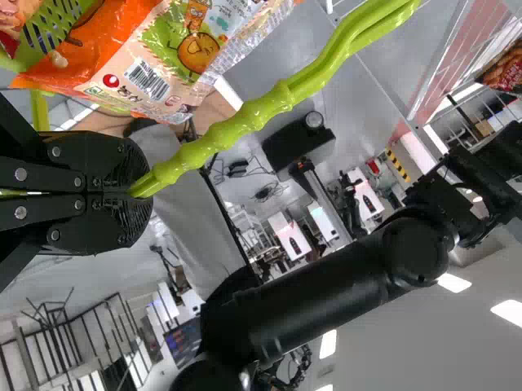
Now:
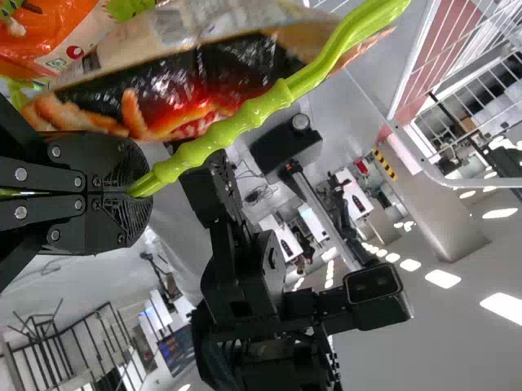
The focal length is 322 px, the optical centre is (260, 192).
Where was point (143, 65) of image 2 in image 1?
moved
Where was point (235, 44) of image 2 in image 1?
moved
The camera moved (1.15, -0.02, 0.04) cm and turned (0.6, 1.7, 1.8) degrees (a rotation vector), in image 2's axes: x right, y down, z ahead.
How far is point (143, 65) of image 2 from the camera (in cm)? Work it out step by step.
Same point in image 1: it moved, so can't triangulate
Depth by eye: about 18.0 cm
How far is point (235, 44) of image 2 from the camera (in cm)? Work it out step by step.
Same point in image 1: it moved, so can't triangulate
Depth by eye: about 18.9 cm
